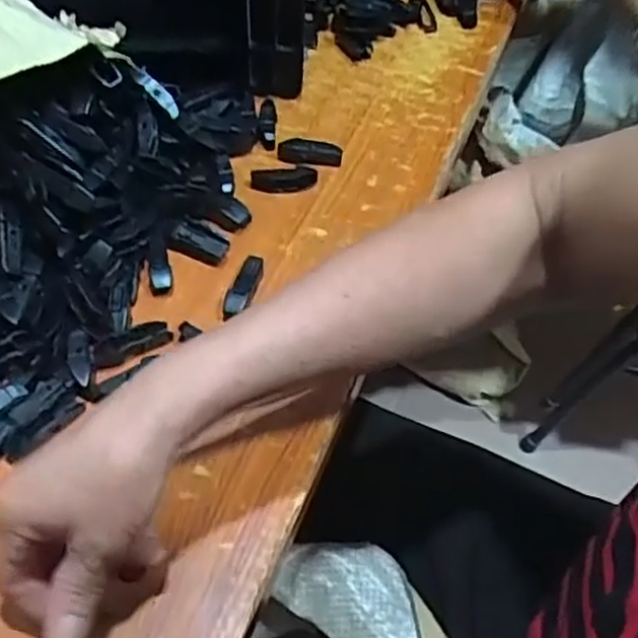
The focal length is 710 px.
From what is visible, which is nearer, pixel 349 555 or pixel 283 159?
pixel 349 555

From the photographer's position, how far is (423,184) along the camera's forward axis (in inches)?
23.02

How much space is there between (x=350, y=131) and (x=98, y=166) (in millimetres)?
225

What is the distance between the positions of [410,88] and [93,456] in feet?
1.551

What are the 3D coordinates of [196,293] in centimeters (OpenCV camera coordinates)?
(-8.7, -1.8, 50.0)

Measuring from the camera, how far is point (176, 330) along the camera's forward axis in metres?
0.476

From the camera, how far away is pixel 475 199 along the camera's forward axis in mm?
350

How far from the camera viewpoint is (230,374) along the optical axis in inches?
12.87

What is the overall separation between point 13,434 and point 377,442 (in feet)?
0.917

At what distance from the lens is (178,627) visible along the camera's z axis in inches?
14.38

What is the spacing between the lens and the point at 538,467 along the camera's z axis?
108.2 cm

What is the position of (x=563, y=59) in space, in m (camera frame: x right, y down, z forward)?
(0.294, -0.313, 0.882)

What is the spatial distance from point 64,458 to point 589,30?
2.645 ft

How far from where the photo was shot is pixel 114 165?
0.523m

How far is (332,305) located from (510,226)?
0.091 meters

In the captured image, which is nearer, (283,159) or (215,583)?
(215,583)

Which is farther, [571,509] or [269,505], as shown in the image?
[571,509]

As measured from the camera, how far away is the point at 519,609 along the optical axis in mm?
451

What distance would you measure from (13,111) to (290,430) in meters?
0.297

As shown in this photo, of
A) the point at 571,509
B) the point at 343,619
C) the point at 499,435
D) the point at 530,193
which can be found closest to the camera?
the point at 530,193

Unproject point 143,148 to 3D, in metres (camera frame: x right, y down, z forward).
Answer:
(-0.134, -0.130, 0.541)

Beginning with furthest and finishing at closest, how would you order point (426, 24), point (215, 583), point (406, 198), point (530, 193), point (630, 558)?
point (426, 24)
point (406, 198)
point (215, 583)
point (530, 193)
point (630, 558)

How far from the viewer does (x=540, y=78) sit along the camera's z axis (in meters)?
0.895
